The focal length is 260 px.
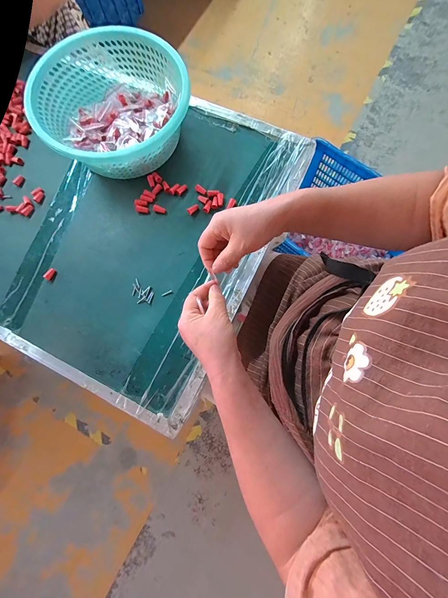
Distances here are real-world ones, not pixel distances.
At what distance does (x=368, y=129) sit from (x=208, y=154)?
1343 mm

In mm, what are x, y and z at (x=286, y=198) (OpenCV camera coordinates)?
(76, -121, 315)

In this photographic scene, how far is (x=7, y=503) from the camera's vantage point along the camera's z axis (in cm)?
112.6

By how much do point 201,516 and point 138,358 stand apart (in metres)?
0.994

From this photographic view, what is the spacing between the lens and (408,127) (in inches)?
55.86

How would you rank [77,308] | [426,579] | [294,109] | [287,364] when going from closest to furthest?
[426,579] < [287,364] < [77,308] < [294,109]

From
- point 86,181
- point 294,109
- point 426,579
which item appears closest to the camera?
point 426,579

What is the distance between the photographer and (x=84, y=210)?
530 mm

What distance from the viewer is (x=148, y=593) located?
1031 millimetres

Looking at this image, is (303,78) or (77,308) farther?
(303,78)

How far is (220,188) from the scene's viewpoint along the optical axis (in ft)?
1.663

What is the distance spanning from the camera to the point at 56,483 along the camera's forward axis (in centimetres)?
110.1

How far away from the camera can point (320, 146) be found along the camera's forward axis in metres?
0.991

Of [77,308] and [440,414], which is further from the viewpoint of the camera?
[77,308]

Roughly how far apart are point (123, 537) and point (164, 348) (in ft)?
3.548

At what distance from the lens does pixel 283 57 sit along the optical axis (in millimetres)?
1514

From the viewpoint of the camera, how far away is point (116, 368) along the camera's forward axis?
45.5 cm

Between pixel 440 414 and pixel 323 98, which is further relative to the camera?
pixel 323 98

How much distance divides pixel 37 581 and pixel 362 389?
5.270 feet

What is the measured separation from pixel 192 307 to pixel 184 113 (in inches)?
14.31

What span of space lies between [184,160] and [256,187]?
15.6cm

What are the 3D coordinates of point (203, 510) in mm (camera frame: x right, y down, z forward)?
(-85, 862, 1069)

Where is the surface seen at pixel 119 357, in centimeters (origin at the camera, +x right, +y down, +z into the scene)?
(-18.3, 10.2, 45.8)
